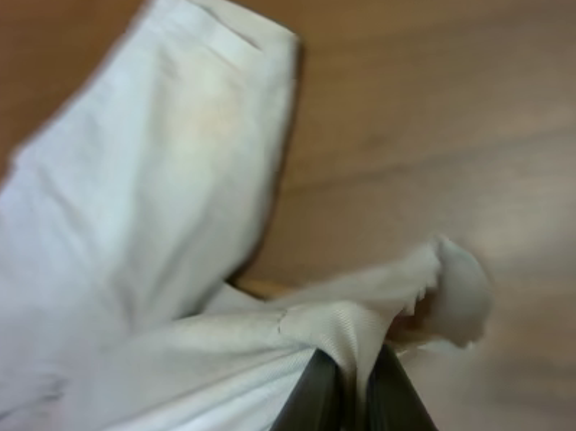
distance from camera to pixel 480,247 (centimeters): 33.9
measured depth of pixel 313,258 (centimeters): 39.9
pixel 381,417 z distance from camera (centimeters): 6.4
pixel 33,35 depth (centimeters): 59.4
